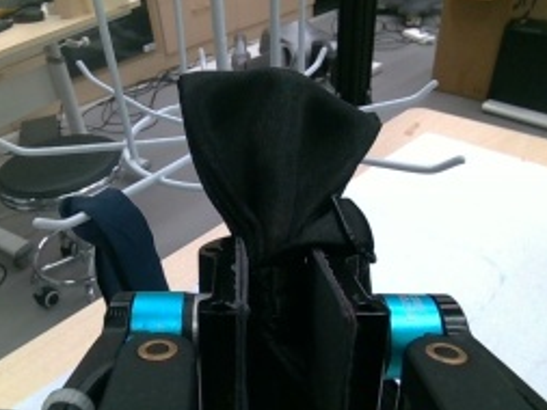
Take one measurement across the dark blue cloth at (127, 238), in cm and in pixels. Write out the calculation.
Physical size ≈ 2.3 cm
Endpoints: (96, 255), (148, 228)
Size in pixels = √((148 - 96)² + (255 - 228)²) = 59 px
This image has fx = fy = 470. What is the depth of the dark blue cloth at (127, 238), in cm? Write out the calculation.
Depth = focal length · physical size / size in pixels = 470 · 2.3 / 59 = 18.3 cm
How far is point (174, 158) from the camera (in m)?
2.006
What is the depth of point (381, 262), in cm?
44.3
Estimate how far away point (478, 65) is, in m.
2.017
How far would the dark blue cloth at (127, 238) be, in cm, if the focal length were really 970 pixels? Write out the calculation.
Depth = focal length · physical size / size in pixels = 970 · 2.3 / 59 = 37.8 cm
